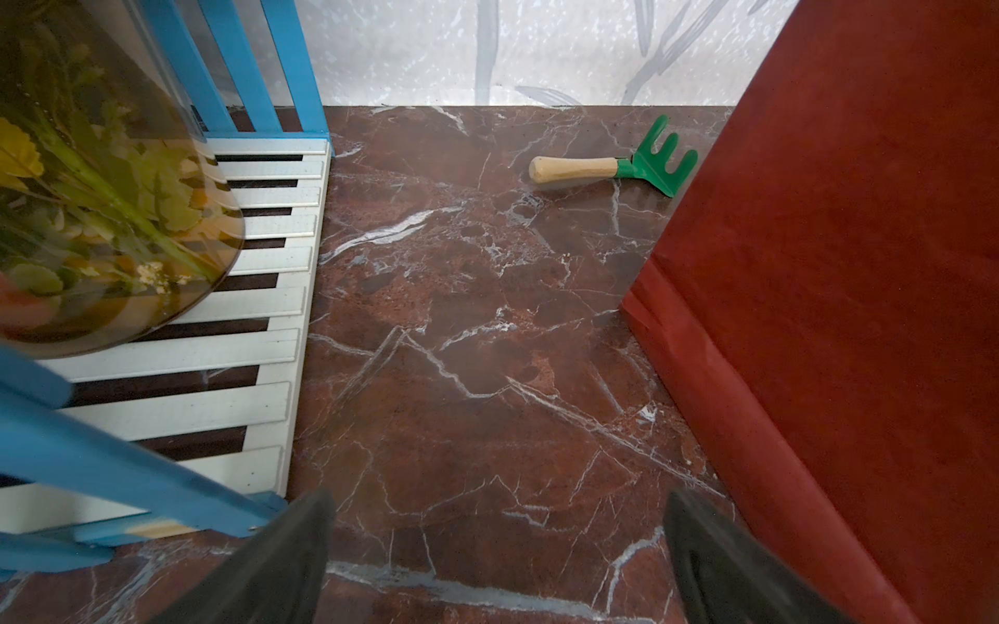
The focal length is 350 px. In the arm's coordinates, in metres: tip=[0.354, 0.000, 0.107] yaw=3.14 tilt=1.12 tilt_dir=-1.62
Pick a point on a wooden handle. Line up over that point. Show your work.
Wooden handle: pixel (549, 170)
Going straight down, the gripper lands at: (478, 547)
Gap right in the picture ≈ 0.055 m
Gap up in the picture ≈ 0.268 m
Picture right, in the arm's axes = (cos(yaw), sin(yaw)) = (cos(3.14), sin(3.14)) = (-1.000, 0.002)
Picture up, in the arm's axes = (-sin(yaw), cos(yaw)) = (-0.002, -1.000)
Move = gap right * picture right + gap up * picture up = 0.055 * (-1.000, 0.002) + 0.268 * (-0.002, -1.000) = (-0.056, -0.268) m
Goal = tip + move = (0.354, 0.000) + (-0.056, -0.268) = (0.298, -0.268) m
Length of the move = sqrt((-0.056)^2 + (-0.268)^2) = 0.274 m
Lined up before the move (within 0.02 m)? 0.274 >= 0.02, so no
